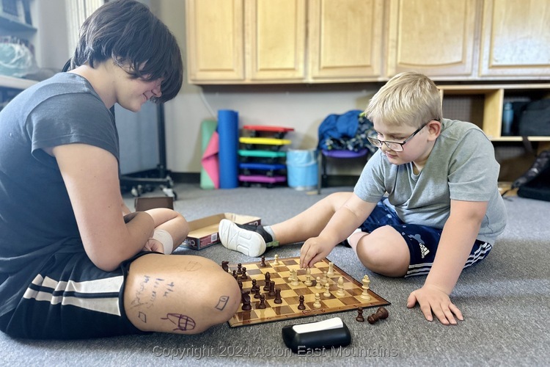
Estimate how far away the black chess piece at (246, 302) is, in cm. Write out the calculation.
Edges: (244, 291), (246, 310)
Actual size: about 4.5 cm
Size in pixels = sqrt((246 - 244)^2 + (310 - 291)^2) = 19 px
Focal length: about 380 px
Depth = focal length * actual size / size in pixels = 380 * 4.5 / 19 = 90.0 cm
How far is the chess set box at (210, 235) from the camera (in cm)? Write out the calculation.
Edges: (182, 244), (260, 218)
Actual size: about 34.7 cm
Size in pixels = sqrt((260 - 182)^2 + (244 - 218)^2) = 82 px
Depth = focal length * actual size / size in pixels = 380 * 34.7 / 82 = 160.8 cm
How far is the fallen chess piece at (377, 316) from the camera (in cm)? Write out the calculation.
Edges: (368, 323), (386, 309)
Actual size: about 5.1 cm
Size in pixels = sqrt((386 - 368)^2 + (323 - 309)^2) = 23 px
Depth = focal length * actual size / size in pixels = 380 * 5.1 / 23 = 84.3 cm
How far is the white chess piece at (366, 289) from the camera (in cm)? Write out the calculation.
Edges: (365, 274), (366, 301)
Actual size: about 6.7 cm
Size in pixels = sqrt((366 - 365)^2 + (301 - 274)^2) = 27 px
Depth = focal length * actual size / size in pixels = 380 * 6.7 / 27 = 94.3 cm
